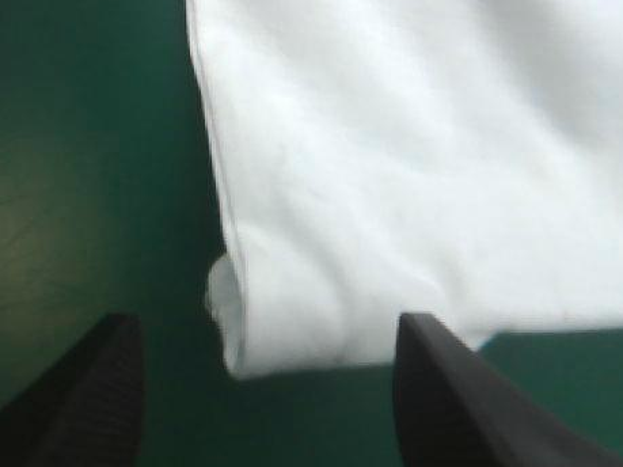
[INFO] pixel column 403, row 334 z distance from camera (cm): 11.4
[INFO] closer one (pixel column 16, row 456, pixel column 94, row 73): pixel column 16, row 456
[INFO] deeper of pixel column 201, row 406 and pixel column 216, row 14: pixel column 201, row 406
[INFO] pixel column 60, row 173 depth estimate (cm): 16.6
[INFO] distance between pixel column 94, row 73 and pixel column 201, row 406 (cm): 9.1
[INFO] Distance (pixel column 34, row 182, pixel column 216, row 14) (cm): 6.3
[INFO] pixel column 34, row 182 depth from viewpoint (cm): 16.6
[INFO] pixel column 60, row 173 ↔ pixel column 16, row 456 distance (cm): 10.5
